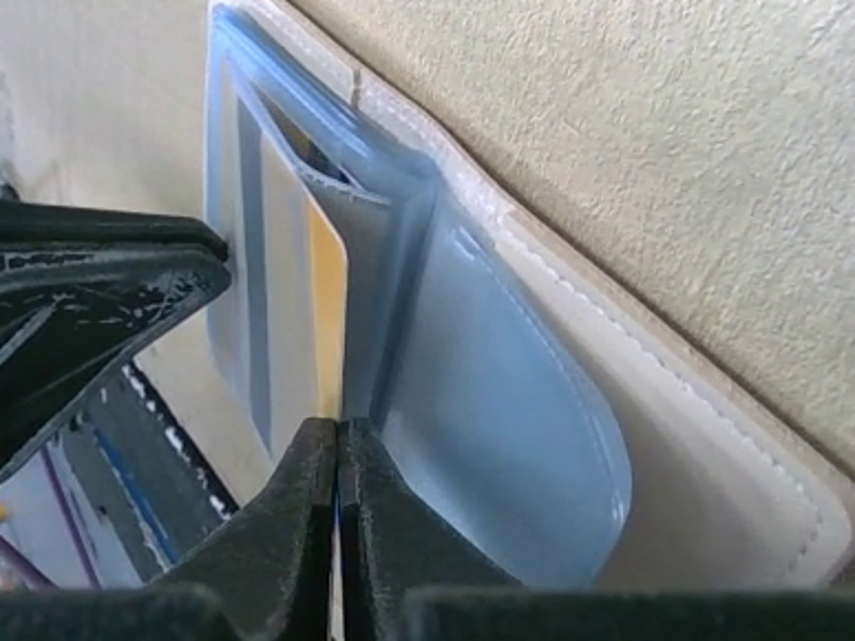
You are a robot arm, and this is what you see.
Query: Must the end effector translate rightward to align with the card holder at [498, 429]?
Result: Yes
